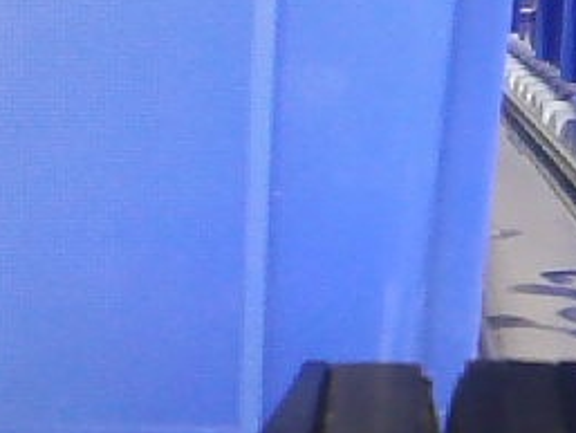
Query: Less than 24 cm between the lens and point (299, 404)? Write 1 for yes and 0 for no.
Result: 1
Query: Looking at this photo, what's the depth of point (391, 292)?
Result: around 21 cm
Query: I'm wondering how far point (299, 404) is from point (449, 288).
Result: around 12 cm
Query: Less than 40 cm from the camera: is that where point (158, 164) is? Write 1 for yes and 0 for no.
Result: 1
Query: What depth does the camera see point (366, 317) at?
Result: around 21 cm
